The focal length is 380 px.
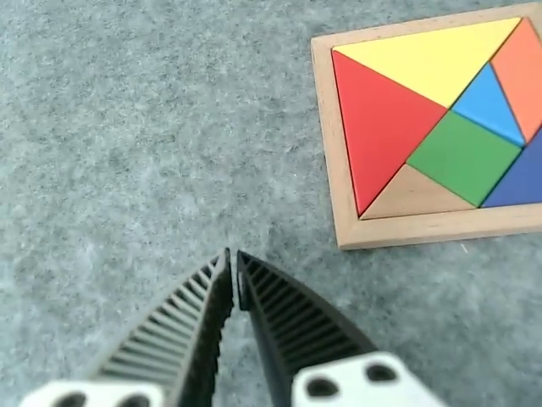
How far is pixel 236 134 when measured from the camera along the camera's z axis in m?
0.192

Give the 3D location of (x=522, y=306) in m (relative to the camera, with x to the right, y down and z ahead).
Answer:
(0.100, 0.040, 0.148)

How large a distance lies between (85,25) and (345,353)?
0.246 metres

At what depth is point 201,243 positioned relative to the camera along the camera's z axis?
174 mm

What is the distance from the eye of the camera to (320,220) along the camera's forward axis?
0.564ft

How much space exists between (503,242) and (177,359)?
13.7 cm

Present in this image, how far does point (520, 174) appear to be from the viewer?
161 millimetres

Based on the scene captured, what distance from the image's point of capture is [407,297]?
6.03 inches

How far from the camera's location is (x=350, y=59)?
18.5cm

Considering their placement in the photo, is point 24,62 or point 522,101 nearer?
point 522,101

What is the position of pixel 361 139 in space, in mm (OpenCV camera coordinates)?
(44, -28, 174)

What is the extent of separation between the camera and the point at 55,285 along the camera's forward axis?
0.578ft

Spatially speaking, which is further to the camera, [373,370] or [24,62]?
[24,62]

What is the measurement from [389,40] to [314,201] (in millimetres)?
89

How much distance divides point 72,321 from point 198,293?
3.72 inches

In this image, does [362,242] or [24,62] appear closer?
[362,242]

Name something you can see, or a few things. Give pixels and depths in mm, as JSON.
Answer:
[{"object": "tray", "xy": [326, 144], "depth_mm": 179}]

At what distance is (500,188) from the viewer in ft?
0.526
